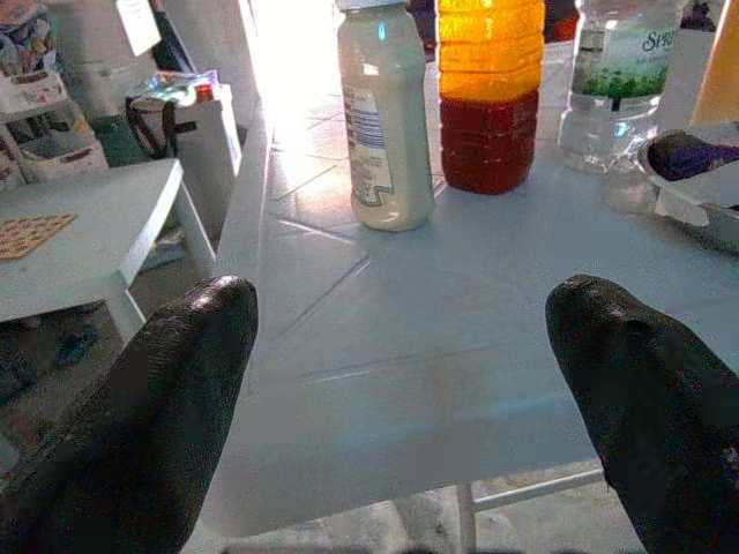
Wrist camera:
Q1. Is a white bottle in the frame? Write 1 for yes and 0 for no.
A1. 1

